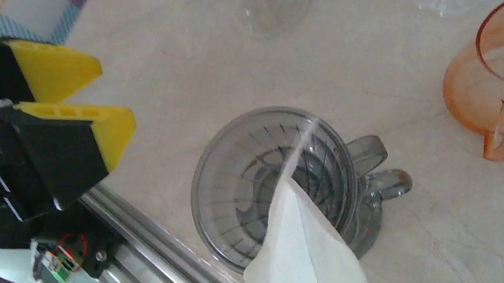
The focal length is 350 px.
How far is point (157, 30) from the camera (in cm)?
52.2
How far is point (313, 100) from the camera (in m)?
0.392
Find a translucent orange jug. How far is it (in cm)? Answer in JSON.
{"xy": [493, 81], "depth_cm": 31.8}
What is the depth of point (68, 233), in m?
0.471
